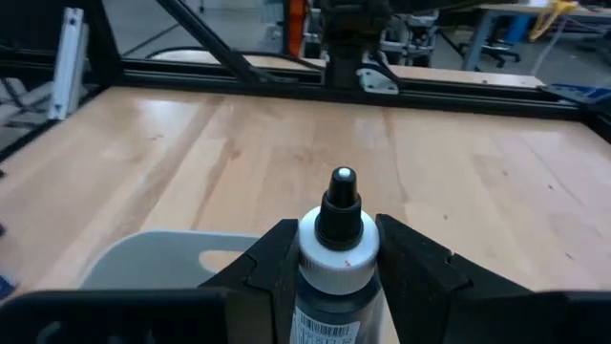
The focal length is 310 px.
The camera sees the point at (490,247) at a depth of 10.5 inches.
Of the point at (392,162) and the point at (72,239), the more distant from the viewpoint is the point at (392,162).
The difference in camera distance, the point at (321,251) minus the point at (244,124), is -12.3 inches.
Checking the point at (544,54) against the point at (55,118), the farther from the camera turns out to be the point at (544,54).
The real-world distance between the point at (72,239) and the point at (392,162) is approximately 12.4 inches.
